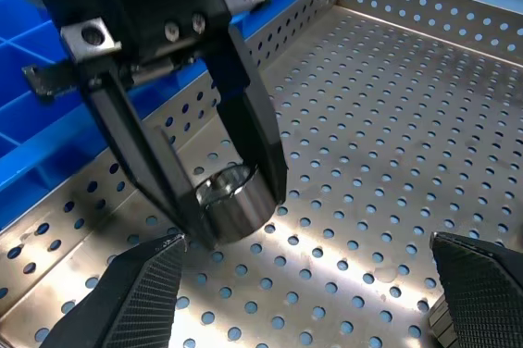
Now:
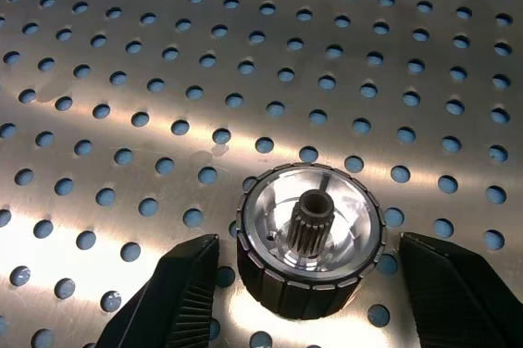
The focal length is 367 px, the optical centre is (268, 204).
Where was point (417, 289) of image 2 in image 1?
on the gripper
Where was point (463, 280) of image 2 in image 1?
on the gripper
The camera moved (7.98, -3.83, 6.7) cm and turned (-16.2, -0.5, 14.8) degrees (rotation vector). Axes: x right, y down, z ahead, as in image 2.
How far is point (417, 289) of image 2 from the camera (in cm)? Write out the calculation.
Match in image 1: it moves with the camera, so can't triangulate
Estimated depth ≈ 8.9 cm
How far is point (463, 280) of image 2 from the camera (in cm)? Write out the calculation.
Match in image 1: it moves with the camera, so can't triangulate
Estimated depth ≈ 7.1 cm
